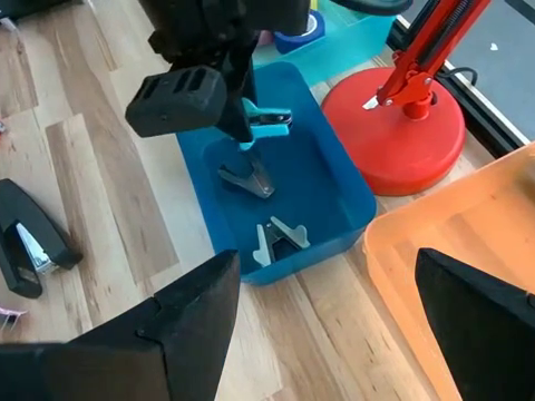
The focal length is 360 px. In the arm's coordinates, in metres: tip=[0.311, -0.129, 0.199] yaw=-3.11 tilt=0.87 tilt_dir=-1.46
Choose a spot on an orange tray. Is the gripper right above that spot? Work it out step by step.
Orange tray: at (516, 256)
Where the gripper would land: (337, 350)
Gap right in the image ≈ 0.158 m
Gap up in the image ≈ 0.073 m
Image right, in the arm's axes = (cos(yaw), sin(yaw)) = (cos(-3.11), sin(-3.11)) = (-1.000, -0.032)
Image up, in the arm's axes = (-sin(yaw), cos(yaw)) = (0.032, -1.000)
Move = gap right × image right + gap up × image up = 0.158 × (-1.000, -0.032) + 0.073 × (0.032, -1.000) = (-0.156, -0.078) m
Goal = tip + move = (0.311, -0.129) + (-0.156, -0.078) = (0.155, -0.207) m
Length of the move = √((-0.156)² + (-0.078)²) = 0.174 m
Lined up (within 0.02 m)? 0.174 ≥ 0.02, so no
